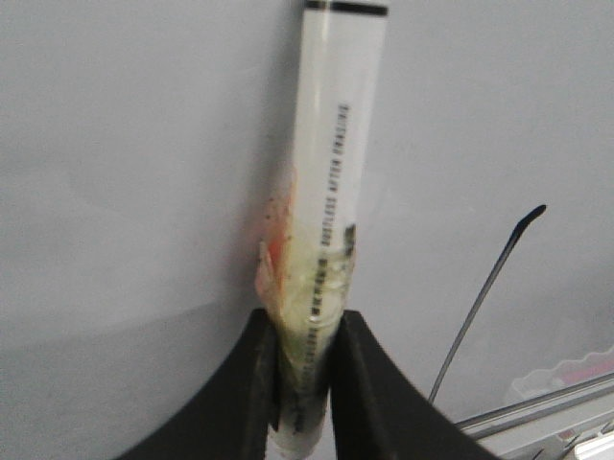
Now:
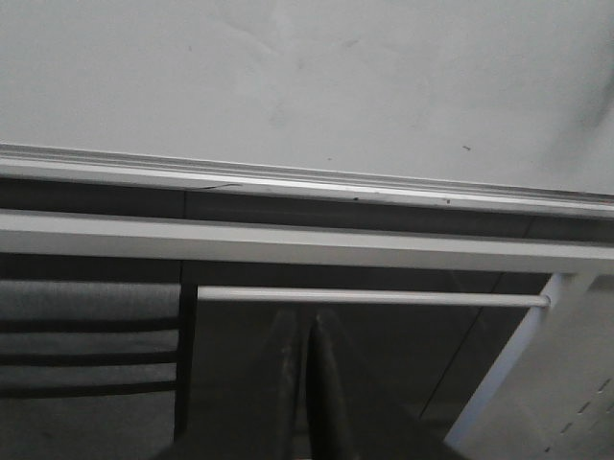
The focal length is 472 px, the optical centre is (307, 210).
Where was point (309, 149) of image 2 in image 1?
out of view
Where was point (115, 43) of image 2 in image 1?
out of view
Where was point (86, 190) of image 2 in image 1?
out of view
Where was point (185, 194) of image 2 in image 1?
out of view
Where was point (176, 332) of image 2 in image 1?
out of view
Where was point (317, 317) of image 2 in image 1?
on the gripper
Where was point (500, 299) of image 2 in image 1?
out of view
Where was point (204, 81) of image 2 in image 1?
out of view
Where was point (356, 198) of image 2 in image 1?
out of view
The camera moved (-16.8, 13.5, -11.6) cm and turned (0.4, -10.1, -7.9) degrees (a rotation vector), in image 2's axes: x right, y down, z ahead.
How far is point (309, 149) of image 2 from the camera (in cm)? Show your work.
Same point in image 1: out of view, so can't triangulate
Estimated depth ≈ 27.7 cm
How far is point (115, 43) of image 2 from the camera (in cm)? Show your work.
Same point in image 1: out of view, so can't triangulate
Estimated depth ≈ 22.7 cm
